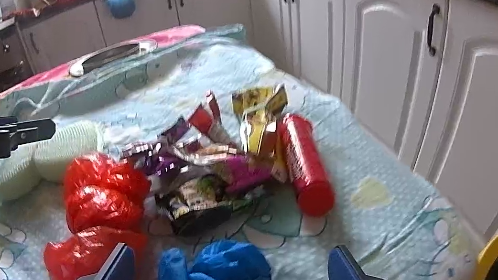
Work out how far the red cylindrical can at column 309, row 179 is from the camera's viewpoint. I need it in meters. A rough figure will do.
0.19 meters
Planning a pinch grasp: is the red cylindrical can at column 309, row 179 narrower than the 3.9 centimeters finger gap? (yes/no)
Yes
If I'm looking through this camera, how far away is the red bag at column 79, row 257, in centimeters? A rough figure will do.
14 centimeters
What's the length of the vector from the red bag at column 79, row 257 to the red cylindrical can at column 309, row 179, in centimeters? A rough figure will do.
15 centimeters
